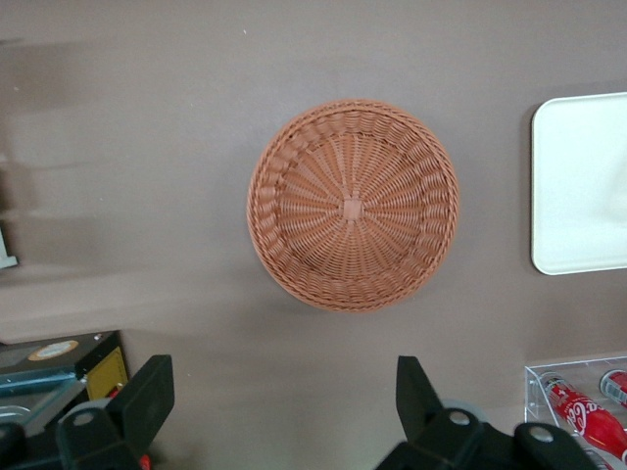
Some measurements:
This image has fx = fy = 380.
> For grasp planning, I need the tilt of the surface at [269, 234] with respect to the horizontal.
61°
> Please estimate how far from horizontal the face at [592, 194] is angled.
0°
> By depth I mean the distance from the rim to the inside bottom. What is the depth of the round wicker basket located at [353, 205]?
45 millimeters
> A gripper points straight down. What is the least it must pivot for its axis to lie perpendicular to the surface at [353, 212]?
1°
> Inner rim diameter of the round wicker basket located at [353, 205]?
275 millimeters
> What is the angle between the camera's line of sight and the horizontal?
82°
